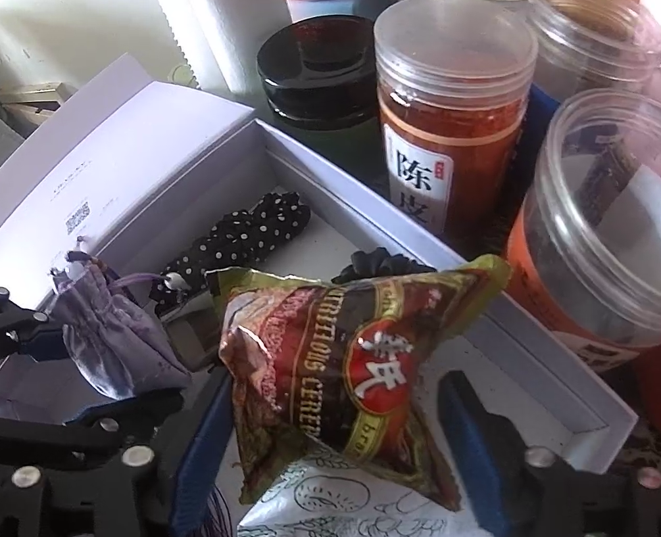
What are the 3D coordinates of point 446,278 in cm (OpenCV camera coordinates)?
(3.2, 0.3, 10.9)

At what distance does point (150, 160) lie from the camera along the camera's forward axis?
0.667ft

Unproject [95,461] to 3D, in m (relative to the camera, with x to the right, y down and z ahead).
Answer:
(-0.083, 0.068, 0.113)

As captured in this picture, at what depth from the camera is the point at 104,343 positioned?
0.14m

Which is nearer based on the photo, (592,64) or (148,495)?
(148,495)

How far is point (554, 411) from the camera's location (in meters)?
0.15

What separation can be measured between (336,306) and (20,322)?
0.15 m

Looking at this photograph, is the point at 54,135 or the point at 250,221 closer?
the point at 250,221

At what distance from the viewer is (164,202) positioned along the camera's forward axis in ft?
0.62

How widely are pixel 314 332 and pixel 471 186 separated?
0.305 feet

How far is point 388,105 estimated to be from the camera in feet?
0.46

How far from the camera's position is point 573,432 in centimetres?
15.3

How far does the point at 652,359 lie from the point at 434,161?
0.14 metres

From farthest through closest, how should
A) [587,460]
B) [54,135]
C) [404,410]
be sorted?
[54,135] → [587,460] → [404,410]

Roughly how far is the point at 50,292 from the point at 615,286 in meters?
0.23

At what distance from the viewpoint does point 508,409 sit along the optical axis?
0.17 meters

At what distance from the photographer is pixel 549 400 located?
0.506ft

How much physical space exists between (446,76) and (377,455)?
0.11 metres

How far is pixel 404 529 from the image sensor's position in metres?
0.14

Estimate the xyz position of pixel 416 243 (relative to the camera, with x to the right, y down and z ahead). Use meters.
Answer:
(0.035, -0.010, 0.162)

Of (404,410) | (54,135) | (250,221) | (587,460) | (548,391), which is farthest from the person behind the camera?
(54,135)

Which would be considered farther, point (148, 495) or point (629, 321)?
point (629, 321)

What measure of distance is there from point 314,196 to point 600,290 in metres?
0.15
